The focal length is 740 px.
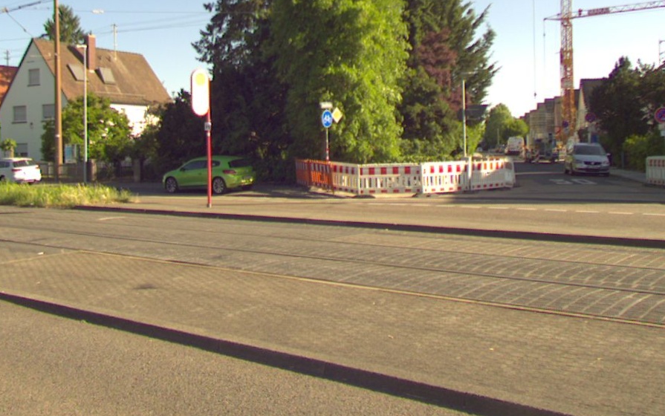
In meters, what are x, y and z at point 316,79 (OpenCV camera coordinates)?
(-0.62, -4.72, 27.84)

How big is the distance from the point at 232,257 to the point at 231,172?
17503 millimetres

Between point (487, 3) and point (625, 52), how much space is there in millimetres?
8752

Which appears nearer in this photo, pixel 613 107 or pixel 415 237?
pixel 415 237

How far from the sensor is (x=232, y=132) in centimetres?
3197

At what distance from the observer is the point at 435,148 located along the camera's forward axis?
31444mm

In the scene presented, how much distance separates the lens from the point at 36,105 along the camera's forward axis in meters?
52.0

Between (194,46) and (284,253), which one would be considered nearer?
(284,253)

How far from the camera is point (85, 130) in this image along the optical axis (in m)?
44.3

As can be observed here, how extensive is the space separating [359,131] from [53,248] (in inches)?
745

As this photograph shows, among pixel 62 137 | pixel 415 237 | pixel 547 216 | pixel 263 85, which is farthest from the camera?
pixel 62 137

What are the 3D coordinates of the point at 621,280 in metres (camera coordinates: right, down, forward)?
(3.07, 0.73, 8.43)

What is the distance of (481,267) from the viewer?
9411 mm

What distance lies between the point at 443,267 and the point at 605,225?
18.2 feet

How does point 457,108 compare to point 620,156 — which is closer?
point 457,108

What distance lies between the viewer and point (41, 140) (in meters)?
52.0

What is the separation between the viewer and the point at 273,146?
34.7 metres

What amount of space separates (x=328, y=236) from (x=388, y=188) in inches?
479

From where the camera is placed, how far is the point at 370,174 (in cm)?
2493

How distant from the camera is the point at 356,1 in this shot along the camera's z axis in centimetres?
2748

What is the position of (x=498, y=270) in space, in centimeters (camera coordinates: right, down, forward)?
(196, 71, 919)

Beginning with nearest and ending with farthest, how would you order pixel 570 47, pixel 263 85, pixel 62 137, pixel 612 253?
pixel 612 253 < pixel 263 85 < pixel 62 137 < pixel 570 47

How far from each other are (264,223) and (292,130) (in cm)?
1528
